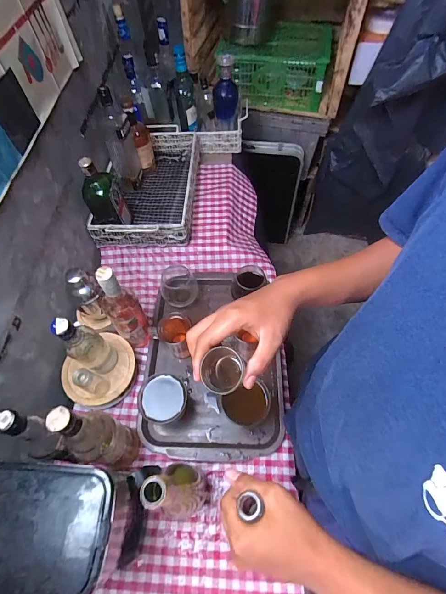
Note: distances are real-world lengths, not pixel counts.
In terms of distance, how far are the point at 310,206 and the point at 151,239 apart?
1109 millimetres

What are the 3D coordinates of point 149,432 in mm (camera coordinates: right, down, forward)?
(-152, 277, 673)

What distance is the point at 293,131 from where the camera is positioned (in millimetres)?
1255

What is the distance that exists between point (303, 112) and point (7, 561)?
4.753 feet

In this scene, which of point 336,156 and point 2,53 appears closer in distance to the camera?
point 2,53

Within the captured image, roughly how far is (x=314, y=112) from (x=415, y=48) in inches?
14.87

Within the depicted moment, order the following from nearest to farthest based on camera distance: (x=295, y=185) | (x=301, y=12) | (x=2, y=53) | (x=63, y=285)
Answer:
(x=2, y=53)
(x=63, y=285)
(x=301, y=12)
(x=295, y=185)

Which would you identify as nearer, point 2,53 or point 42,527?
point 42,527

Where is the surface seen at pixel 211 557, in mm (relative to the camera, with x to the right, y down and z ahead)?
(-20, 449, 581)

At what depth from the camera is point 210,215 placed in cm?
89.9

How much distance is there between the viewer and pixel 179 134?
98.3cm

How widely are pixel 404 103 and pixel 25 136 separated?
1113 mm

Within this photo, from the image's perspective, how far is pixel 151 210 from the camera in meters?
0.920

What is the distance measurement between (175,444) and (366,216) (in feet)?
4.847

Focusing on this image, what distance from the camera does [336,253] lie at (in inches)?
69.46

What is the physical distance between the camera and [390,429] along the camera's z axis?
10.48 inches

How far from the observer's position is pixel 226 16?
3.535 ft

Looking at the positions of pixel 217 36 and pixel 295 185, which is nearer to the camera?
pixel 217 36

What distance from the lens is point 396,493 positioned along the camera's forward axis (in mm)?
277

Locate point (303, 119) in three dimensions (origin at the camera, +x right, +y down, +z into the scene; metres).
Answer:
(0.321, -0.712, 1.228)

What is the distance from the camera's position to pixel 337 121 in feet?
4.000

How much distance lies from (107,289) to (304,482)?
1.428ft

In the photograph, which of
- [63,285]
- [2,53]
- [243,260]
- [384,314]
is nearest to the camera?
[384,314]
